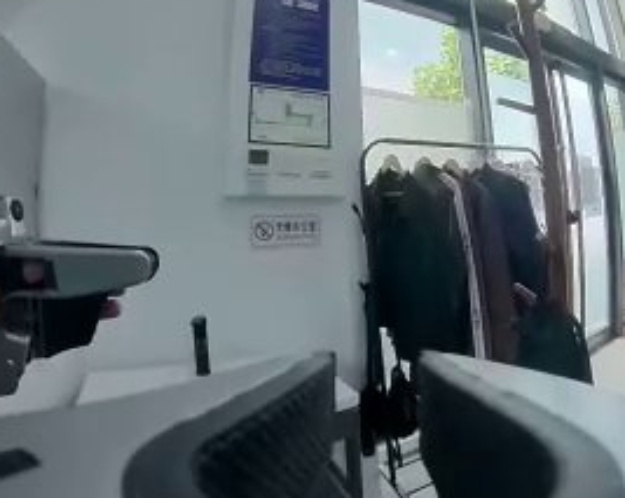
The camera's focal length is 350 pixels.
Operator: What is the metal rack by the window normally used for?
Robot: Hanging clothes
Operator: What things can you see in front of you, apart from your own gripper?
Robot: Clothes on a rack, wall signs, windows, a white table, a dark upright cylinder
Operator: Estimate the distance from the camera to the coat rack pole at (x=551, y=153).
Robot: About 537 mm
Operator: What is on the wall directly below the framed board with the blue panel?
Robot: It is a small no-smoking sign.
